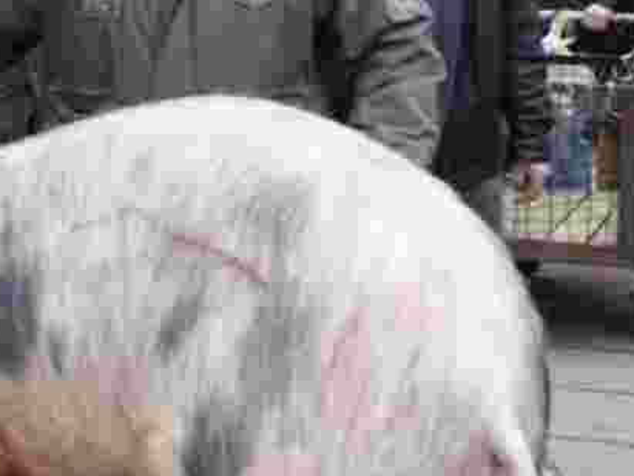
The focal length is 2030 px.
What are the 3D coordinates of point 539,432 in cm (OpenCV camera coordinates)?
(30, 26, 275)

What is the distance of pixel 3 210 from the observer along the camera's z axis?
285 centimetres

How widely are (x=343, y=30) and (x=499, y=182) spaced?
74.1 inches

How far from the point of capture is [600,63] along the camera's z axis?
8.39m

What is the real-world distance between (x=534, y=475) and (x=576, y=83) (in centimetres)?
559

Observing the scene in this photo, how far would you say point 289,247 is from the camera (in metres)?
2.62

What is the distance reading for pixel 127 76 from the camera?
4.03 meters

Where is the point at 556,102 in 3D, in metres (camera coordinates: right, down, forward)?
(0.95, -0.54, 8.09)

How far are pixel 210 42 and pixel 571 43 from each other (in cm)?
546

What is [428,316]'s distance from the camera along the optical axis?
8.47ft

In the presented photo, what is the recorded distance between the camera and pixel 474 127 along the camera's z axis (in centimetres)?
563

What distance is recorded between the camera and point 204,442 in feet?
8.57

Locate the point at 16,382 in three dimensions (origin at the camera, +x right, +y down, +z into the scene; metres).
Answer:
(-0.42, 0.20, 2.85)

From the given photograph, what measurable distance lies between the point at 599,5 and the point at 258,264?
290 inches

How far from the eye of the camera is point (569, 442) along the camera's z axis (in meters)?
7.07

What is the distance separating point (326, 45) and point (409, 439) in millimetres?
1761

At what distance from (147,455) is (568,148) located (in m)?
5.61

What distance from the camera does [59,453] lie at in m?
2.87
